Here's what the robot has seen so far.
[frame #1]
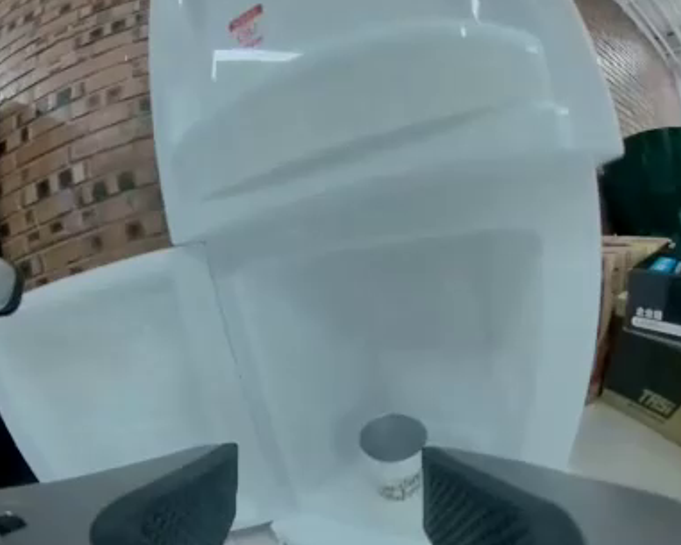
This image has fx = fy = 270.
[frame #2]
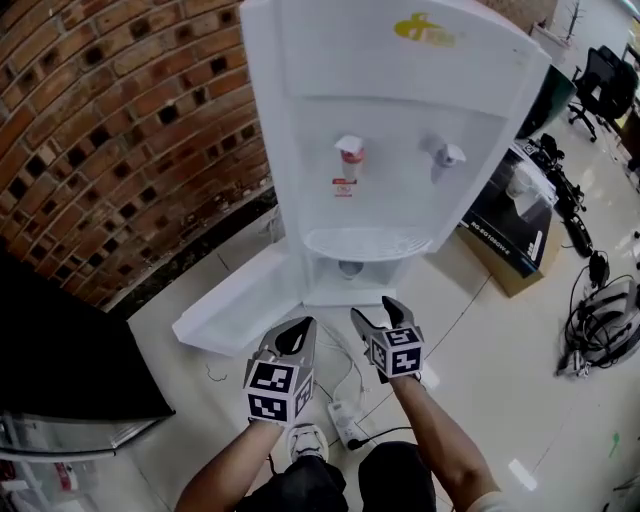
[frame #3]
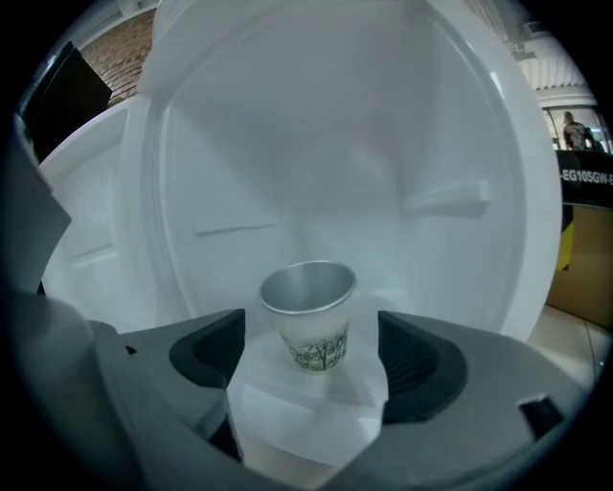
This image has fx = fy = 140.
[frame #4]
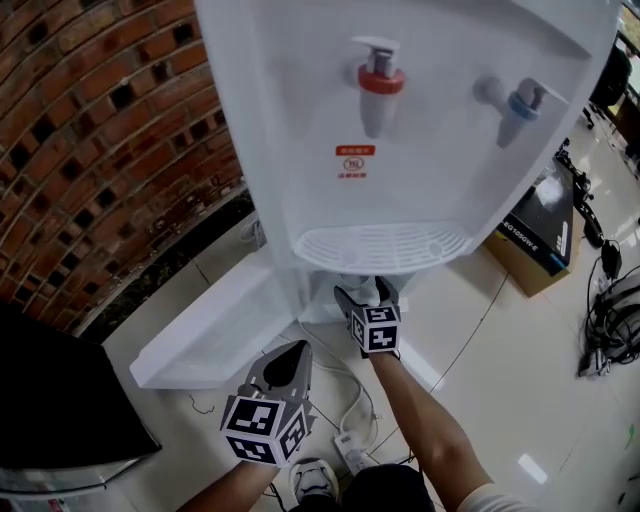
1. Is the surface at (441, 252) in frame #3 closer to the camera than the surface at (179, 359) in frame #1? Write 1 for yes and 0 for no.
1
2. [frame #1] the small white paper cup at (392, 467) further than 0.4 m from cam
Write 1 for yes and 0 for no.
0
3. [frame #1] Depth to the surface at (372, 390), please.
~0.232 m
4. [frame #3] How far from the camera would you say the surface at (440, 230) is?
~0.152 m
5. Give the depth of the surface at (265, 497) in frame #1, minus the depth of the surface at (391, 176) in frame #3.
0.069 m
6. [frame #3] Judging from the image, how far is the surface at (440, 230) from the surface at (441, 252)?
~0.030 m
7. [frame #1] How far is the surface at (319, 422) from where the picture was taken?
~0.258 m
